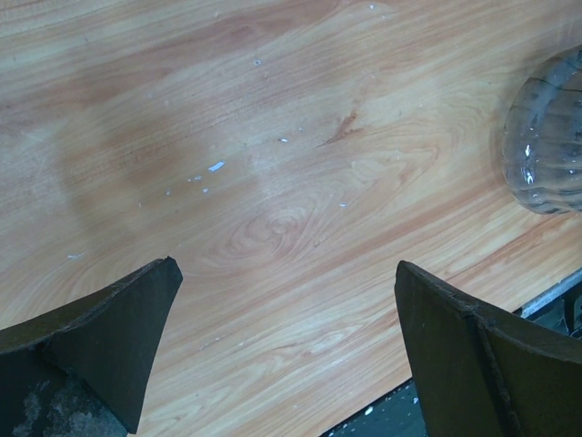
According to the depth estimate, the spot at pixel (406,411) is 0.311 m from the camera.
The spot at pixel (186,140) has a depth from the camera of 0.188 m.
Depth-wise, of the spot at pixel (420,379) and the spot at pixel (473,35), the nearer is the spot at pixel (420,379).
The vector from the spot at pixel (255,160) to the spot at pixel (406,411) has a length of 0.240 m.
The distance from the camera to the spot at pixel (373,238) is 0.249 m.
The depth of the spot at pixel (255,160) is 0.204 m.
